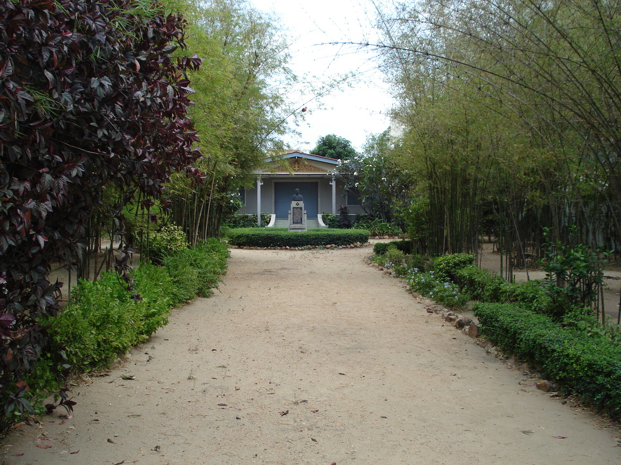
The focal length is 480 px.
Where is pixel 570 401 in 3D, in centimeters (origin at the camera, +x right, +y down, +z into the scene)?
(183, 119, 339)

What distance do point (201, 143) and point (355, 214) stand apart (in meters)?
17.4

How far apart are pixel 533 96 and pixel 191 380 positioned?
160 inches

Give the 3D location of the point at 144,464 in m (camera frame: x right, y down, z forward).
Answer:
(-0.87, 1.21, 2.52)

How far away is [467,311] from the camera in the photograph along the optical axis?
640 cm

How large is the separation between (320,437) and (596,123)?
3.53 m

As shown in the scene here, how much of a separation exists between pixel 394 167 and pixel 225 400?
1093cm

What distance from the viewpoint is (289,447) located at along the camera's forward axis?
9.09 ft

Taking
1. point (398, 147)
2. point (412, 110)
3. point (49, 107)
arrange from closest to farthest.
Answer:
point (49, 107), point (412, 110), point (398, 147)

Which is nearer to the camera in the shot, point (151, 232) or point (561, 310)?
point (561, 310)

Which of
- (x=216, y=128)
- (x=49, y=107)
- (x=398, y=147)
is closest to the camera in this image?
(x=49, y=107)

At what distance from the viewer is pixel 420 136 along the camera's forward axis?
8250 millimetres

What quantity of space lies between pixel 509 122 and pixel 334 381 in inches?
138

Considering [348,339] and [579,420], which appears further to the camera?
[348,339]

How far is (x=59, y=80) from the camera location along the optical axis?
214cm

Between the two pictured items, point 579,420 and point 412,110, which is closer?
point 579,420

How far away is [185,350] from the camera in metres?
4.61

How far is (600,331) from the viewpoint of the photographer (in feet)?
12.7

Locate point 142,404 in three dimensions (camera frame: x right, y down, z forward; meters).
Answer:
(-1.15, 1.17, 3.28)

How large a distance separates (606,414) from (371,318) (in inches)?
131

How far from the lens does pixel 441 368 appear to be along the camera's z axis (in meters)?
4.24

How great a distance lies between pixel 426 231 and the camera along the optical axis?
10.2 metres

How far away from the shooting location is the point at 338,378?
392 centimetres
